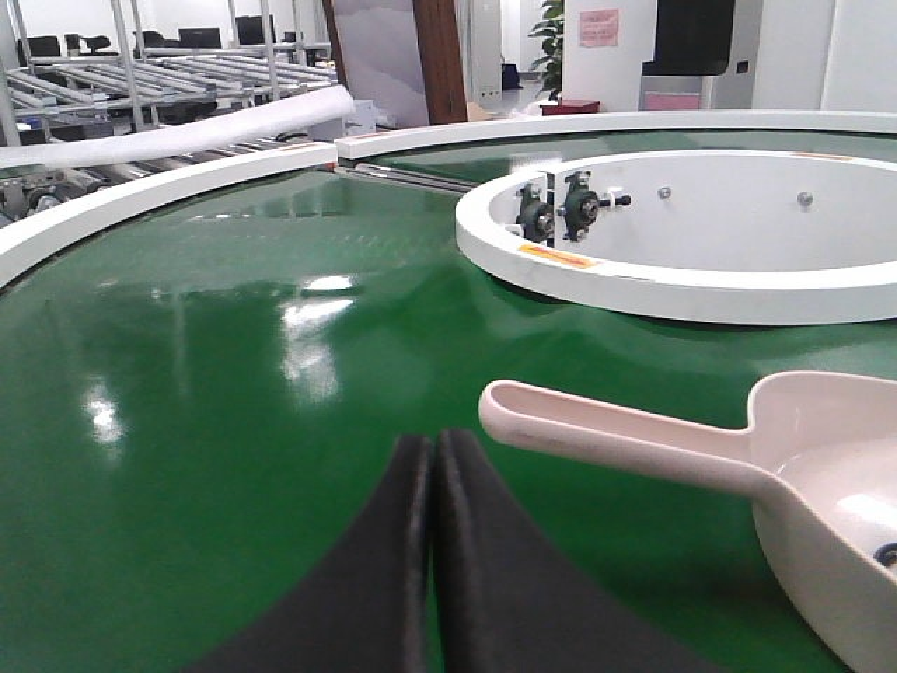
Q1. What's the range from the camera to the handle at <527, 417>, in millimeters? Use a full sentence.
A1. From the lens, the handle at <527, 417> is about 279 mm away.

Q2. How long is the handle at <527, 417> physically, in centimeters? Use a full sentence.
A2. Lengthwise, the handle at <527, 417> comes in at around 11.2 cm.

